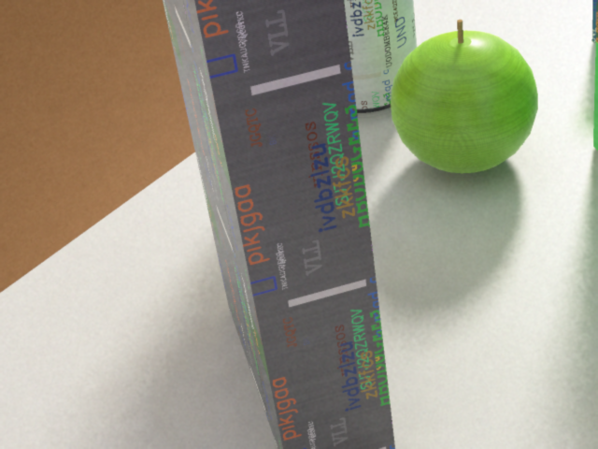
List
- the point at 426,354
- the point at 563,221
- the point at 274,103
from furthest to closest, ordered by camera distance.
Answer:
the point at 563,221 > the point at 426,354 > the point at 274,103

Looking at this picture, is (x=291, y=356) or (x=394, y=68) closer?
(x=291, y=356)

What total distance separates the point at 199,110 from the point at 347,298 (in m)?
0.07

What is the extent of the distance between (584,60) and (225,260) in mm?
255

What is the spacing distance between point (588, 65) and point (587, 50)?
1.5 centimetres

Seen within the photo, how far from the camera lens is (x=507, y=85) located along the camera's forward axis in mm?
493

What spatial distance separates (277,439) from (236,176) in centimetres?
11.8

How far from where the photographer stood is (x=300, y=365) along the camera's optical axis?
371 millimetres

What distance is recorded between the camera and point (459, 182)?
20.64 inches

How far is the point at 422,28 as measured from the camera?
0.64 metres

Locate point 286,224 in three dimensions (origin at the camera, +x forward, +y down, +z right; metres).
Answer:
(0.339, 0.000, -0.004)

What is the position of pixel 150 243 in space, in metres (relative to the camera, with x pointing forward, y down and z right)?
(0.518, 0.008, -0.064)

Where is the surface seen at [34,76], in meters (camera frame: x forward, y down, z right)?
(2.223, -0.275, -0.492)

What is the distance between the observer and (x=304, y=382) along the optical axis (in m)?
0.38

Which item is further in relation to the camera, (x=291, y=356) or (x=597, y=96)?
(x=597, y=96)

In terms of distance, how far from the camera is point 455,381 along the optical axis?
0.43 metres

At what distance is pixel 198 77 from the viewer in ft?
1.11

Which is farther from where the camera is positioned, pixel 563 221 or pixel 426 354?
pixel 563 221

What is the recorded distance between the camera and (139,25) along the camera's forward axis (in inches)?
91.79

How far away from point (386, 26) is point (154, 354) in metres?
0.19

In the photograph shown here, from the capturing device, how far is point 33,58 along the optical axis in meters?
2.28

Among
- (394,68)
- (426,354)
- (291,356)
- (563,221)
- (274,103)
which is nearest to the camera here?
(274,103)
